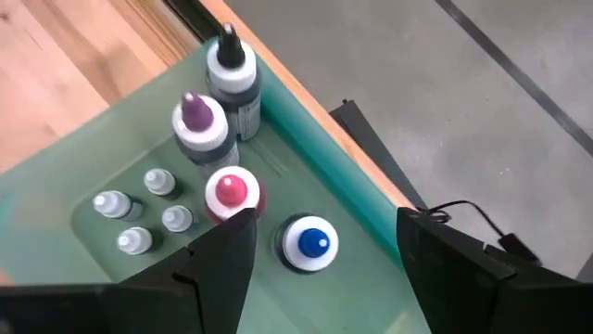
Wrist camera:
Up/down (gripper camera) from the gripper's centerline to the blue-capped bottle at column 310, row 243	Down.
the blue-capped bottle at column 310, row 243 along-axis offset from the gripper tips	2.5 cm.
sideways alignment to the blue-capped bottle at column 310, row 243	0.6 cm left.
